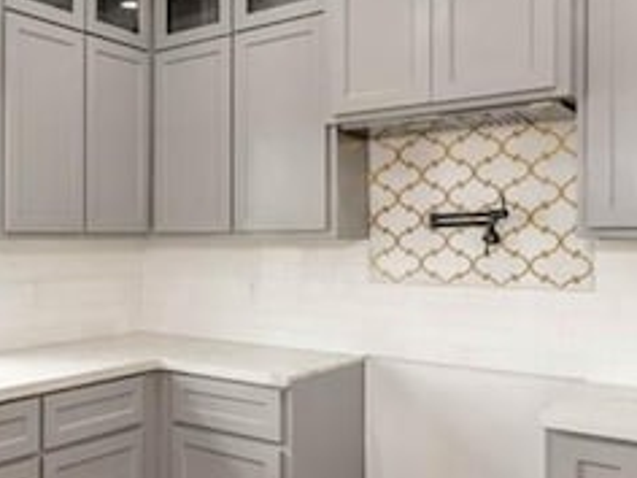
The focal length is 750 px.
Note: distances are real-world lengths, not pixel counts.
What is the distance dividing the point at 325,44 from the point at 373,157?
0.56 meters

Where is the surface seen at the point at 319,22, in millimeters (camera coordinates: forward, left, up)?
(3128, 26, 862)

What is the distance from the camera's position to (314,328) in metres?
3.48

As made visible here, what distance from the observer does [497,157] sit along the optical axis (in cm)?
318

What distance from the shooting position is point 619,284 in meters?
2.96

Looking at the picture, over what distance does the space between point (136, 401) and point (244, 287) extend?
905 mm

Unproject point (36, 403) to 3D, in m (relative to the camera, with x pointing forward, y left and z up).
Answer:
(2.47, 0.98, -0.58)

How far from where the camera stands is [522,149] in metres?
3.14

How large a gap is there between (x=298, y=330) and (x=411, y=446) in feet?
2.23

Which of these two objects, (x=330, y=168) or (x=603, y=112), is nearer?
(x=603, y=112)

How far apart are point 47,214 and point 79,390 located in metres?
0.75

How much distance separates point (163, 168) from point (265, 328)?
2.92ft

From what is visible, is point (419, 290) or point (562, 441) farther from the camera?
point (419, 290)

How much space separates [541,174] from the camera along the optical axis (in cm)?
311

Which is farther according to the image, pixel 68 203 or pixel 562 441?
pixel 68 203

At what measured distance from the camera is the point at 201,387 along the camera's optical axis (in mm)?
2972

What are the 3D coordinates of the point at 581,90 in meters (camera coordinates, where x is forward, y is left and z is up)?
(2.67, -0.78, 0.46)

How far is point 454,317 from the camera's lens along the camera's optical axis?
10.6 ft

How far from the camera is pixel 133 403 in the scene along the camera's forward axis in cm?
291

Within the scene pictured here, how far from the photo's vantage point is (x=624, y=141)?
262 centimetres

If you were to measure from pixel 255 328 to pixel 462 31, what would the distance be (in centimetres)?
160
